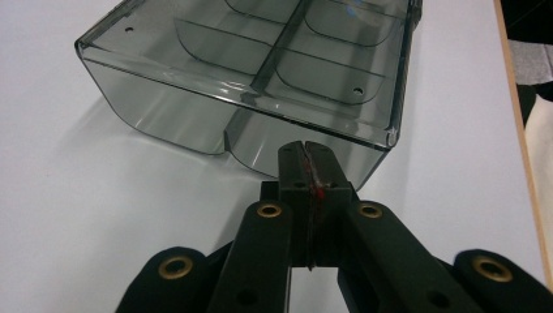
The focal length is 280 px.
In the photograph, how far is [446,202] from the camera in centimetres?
13.3

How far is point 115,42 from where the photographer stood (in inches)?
4.68

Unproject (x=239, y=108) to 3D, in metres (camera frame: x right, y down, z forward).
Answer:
(-0.013, -0.017, 0.099)

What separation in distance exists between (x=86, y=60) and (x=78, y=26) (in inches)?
4.45

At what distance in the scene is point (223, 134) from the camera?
117 millimetres

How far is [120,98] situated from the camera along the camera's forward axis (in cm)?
12.0

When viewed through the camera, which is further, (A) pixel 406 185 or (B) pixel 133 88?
(A) pixel 406 185

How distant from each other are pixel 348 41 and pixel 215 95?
0.131m

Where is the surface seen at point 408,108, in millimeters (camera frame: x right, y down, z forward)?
(79, -28, 166)

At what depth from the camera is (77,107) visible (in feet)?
0.492

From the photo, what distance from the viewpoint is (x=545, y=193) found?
0.167 m

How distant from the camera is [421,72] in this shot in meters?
0.186

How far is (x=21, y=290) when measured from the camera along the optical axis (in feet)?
0.336

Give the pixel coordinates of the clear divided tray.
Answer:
(261,78)

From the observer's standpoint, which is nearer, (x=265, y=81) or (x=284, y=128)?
(x=284, y=128)

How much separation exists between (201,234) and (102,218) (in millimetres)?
43

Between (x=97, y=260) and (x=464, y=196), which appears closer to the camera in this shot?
(x=97, y=260)

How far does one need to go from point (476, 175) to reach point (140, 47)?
179 mm
